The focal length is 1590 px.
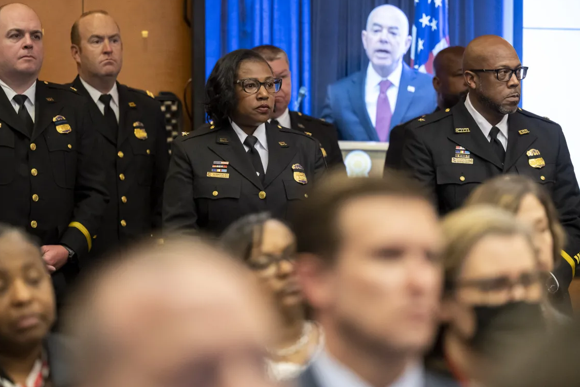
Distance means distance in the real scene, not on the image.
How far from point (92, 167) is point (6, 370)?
376 cm

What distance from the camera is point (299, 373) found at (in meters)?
2.27

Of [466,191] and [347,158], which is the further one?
[347,158]

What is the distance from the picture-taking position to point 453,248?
9.52 feet

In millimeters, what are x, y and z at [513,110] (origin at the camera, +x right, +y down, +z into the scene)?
(987, -367, 7023)

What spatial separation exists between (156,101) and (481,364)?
596cm

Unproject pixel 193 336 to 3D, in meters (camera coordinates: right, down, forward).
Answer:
(-0.09, 0.13, 1.48)

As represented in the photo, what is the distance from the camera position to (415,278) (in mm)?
2187

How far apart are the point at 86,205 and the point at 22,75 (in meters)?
0.62

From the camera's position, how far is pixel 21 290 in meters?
3.55

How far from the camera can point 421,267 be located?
2.21m

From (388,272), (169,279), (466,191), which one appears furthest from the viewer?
(466,191)

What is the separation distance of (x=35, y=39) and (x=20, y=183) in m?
0.66

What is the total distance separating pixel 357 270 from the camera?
225 centimetres

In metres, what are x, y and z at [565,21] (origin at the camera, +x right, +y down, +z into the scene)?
(1.82, -1.13, 10.47)

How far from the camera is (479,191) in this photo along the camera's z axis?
13.2 ft

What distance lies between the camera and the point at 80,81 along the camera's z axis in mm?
7970

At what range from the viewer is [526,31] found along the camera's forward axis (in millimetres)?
10335

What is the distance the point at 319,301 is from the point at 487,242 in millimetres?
680

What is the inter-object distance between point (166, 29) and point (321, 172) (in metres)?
3.38

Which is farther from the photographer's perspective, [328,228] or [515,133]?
[515,133]

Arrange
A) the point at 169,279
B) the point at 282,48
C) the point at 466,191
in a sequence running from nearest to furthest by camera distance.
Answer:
the point at 169,279 < the point at 466,191 < the point at 282,48

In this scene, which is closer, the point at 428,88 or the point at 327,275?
the point at 327,275
